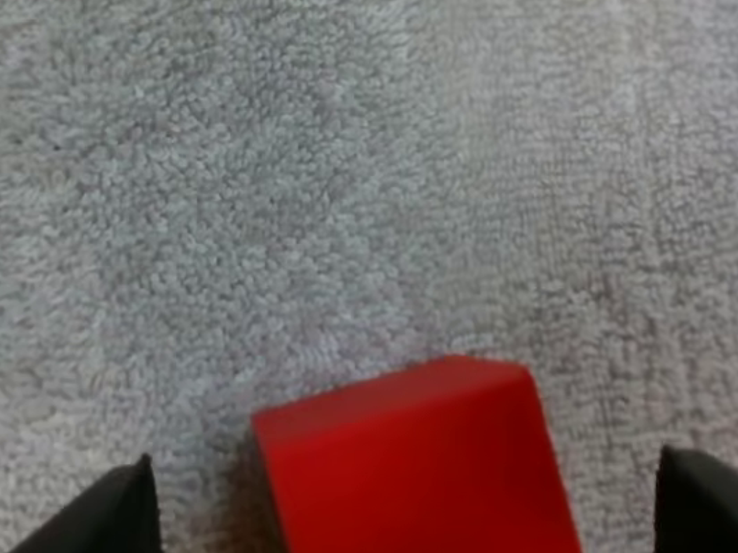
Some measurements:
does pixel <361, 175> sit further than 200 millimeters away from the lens no
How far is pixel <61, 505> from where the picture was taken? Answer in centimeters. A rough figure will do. approximately 15 centimeters
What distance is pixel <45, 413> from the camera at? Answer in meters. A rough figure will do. approximately 0.15 meters
